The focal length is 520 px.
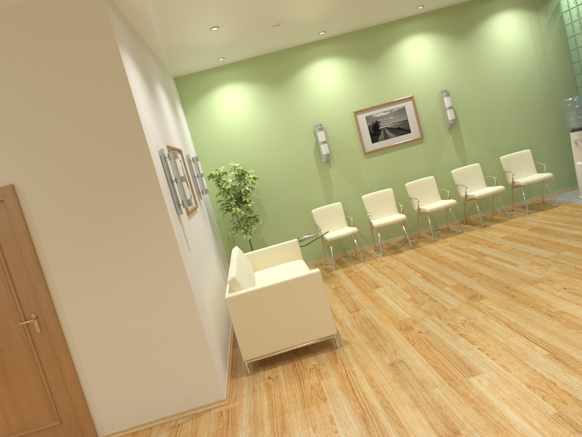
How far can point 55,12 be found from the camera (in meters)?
3.83

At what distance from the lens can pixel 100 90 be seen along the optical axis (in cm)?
391

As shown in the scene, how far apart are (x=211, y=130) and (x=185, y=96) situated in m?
0.65

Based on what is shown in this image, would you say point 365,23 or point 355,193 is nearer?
point 365,23

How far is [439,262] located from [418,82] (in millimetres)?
3157

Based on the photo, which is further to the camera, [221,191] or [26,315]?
[221,191]

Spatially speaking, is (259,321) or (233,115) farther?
(233,115)

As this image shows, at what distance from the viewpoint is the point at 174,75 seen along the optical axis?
772cm

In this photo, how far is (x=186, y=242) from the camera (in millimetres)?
4519

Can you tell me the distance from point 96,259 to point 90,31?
1695 mm

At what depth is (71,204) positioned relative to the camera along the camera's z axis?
3.97 meters

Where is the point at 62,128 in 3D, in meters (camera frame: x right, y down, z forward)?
(-1.70, -0.67, 3.91)

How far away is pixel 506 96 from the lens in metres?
8.38

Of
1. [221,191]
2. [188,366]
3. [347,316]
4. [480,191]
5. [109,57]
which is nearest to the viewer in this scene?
[109,57]

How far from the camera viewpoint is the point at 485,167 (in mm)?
8459

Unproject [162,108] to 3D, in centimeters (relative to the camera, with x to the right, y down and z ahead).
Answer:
(-134, -115, 550)

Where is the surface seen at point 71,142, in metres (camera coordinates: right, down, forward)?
(-1.64, -0.57, 3.93)

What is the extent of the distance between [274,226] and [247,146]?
1.32m

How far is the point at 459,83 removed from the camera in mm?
8287

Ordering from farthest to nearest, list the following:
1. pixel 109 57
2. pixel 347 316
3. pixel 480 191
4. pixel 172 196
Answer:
pixel 480 191, pixel 347 316, pixel 172 196, pixel 109 57

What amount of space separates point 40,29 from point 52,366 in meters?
2.54

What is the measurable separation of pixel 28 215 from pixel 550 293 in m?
4.40

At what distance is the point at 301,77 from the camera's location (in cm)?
806
